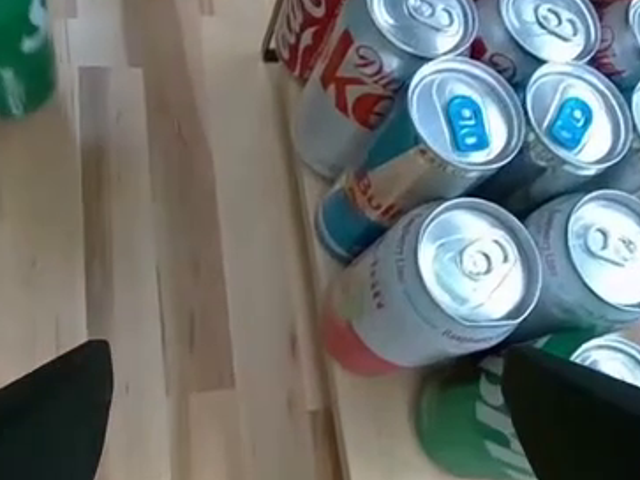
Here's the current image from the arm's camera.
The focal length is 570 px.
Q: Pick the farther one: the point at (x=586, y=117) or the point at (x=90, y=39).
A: I'd go with the point at (x=90, y=39).
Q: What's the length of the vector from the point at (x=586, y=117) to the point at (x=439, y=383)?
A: About 150 millimeters apart.
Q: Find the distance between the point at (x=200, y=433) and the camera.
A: Somewhere near 335 millimeters.
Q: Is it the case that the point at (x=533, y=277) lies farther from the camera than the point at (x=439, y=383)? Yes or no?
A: No.
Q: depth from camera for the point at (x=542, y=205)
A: About 271 millimeters.
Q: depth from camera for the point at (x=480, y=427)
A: Close to 261 millimeters.
